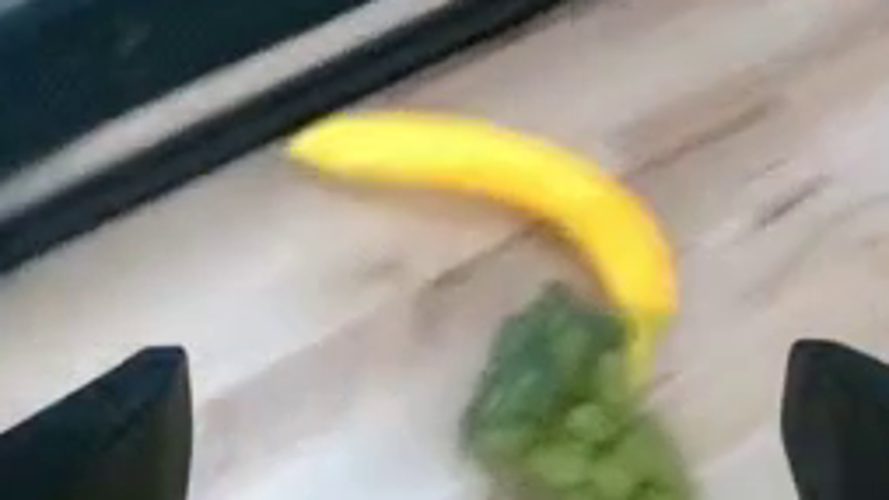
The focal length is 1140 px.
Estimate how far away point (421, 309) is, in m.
0.521
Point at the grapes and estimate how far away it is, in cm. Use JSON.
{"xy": [589, 456], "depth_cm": 45.8}
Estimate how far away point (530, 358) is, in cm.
48.1
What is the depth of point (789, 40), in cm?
58.7
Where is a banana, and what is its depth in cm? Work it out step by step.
Position in the image: (502, 190)
Opposite edges: (364, 109), (678, 313)
Apparent span = √((678 − 364)² + (313 − 109)²) = 374 px
True span ≈ 17.0 cm
Distance from the camera = focal length × true span / apparent span = 1140 × 17.0 / 374 = 51.8 cm
